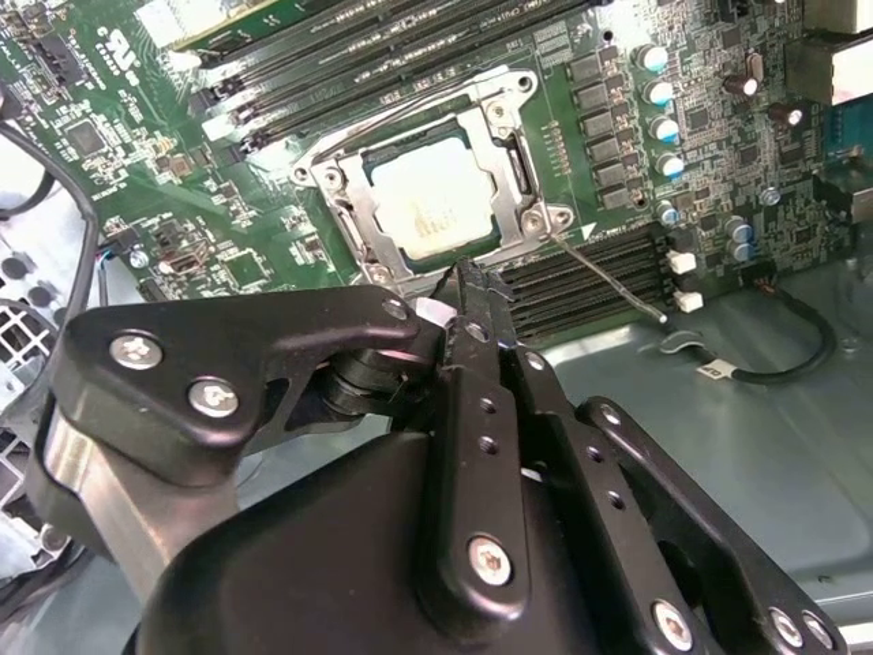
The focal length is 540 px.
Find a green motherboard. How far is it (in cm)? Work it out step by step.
Location: (647, 130)
Endpoints: (70, 170), (817, 170)
Size in pixels = 817 - 70 = 747 px
Actual size ≈ 30.4 cm
Depth = focal length * actual size / size in pixels = 540 * 30.4 / 747 = 22.0 cm
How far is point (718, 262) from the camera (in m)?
0.237
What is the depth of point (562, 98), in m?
0.202
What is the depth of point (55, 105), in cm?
20.7
